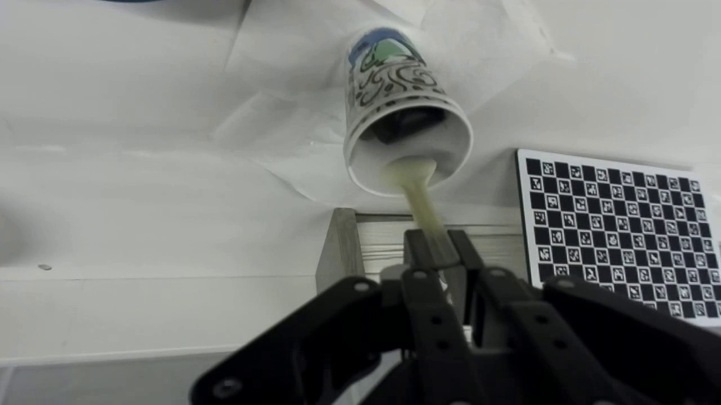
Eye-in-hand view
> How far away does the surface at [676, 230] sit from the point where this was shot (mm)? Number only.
519
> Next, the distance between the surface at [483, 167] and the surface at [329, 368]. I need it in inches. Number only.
17.0
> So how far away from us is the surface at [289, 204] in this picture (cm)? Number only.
50.0
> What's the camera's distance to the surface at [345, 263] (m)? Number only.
0.478
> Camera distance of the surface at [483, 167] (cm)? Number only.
50.2
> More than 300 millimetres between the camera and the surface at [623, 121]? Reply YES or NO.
YES
